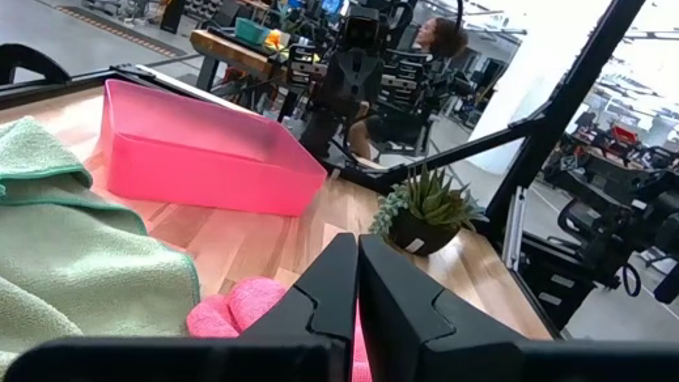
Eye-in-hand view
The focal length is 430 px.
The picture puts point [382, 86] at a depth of 610 mm.
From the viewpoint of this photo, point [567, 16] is 3072 mm away.
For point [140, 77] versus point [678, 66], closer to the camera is point [140, 77].
